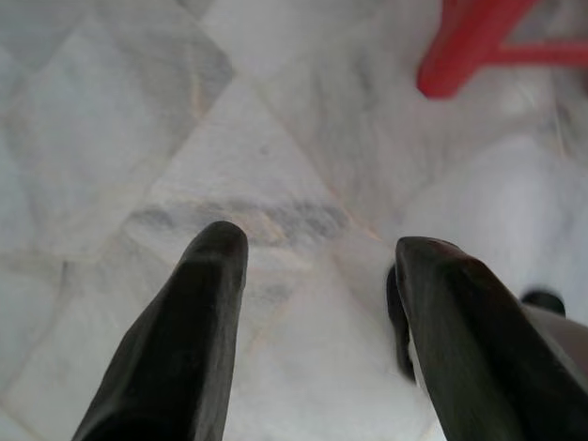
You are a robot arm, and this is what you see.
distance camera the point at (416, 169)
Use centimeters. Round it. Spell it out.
sixty-five centimetres
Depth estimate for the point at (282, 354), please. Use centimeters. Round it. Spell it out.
sixty-five centimetres
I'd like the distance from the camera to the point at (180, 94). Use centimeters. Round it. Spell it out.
seventy-two centimetres
